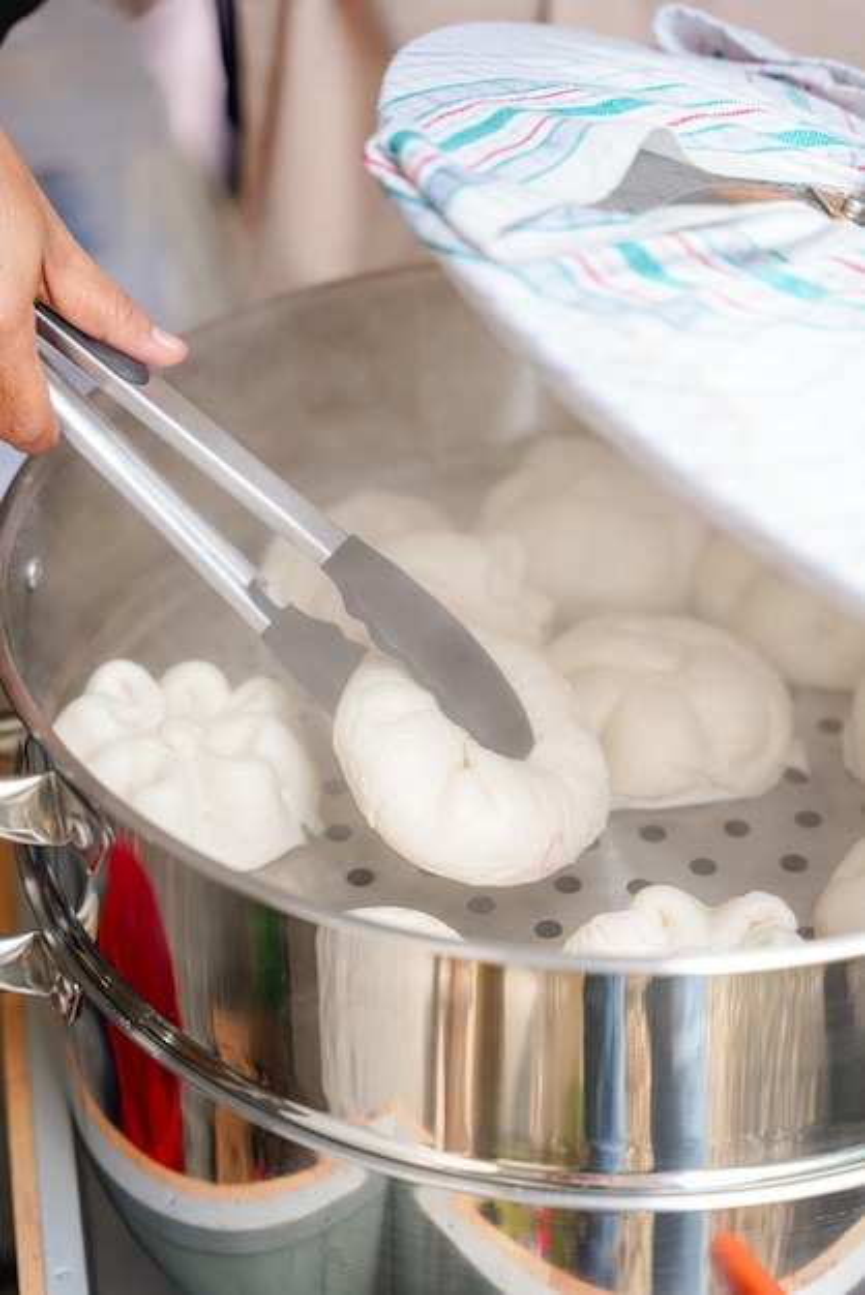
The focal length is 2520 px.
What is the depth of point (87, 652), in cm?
99.0
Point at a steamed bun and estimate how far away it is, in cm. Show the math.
Position in the image: (472, 778)
Endpoints: (334, 727), (605, 820)
Apparent size = √((605 - 334)² + (820 - 727)²) = 287 px
Physical size ≈ 9.5 cm
Depth = focal length × physical size / apparent size = 2520 × 9.5 / 287 = 83.4 cm
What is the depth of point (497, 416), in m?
1.100
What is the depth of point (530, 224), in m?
0.754
